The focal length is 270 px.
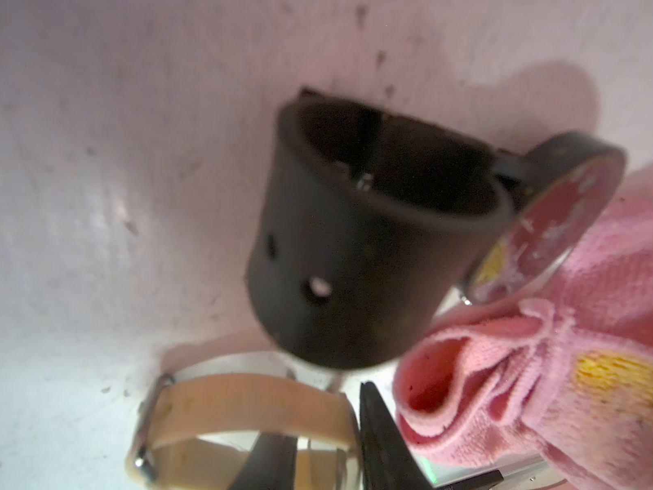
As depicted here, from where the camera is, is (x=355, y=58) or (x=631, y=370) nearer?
(x=355, y=58)

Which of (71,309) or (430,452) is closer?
(71,309)

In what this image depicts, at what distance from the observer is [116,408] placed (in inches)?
3.12

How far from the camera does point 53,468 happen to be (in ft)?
0.29

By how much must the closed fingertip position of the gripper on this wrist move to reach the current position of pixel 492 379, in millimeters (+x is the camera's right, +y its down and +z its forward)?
(61, -3, 5)

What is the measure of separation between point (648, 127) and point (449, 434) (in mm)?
105

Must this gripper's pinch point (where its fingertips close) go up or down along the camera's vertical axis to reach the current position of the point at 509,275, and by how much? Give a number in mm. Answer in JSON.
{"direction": "up", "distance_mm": 42}

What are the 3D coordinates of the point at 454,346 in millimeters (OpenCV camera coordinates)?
(46, 34, 98)

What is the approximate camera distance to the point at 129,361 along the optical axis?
0.07 meters

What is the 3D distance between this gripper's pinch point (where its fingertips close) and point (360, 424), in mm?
14

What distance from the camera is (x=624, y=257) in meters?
0.09

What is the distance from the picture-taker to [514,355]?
0.10 metres

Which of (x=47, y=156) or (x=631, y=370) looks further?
(x=631, y=370)

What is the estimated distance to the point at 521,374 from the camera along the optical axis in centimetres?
9.9

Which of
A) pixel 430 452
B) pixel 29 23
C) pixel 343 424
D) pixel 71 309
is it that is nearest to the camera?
pixel 29 23

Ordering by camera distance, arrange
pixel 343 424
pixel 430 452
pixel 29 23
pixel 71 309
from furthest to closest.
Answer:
pixel 430 452 → pixel 343 424 → pixel 71 309 → pixel 29 23

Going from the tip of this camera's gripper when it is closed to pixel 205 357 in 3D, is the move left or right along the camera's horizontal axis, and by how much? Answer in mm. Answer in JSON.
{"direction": "left", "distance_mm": 34}

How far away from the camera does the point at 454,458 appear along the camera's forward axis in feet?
0.40

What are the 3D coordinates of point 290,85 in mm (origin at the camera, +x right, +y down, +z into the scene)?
(-6, -23, 43)

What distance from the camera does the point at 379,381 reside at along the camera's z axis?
11.2 cm

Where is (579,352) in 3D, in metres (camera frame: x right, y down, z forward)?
(0.084, 0.034, 0.091)

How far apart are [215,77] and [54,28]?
0.060 ft

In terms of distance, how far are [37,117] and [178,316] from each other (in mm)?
42

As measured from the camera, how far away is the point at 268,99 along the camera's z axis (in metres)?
0.04

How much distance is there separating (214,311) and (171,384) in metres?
0.03

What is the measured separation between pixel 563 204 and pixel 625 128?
0.03 metres

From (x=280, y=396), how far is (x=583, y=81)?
0.10 meters
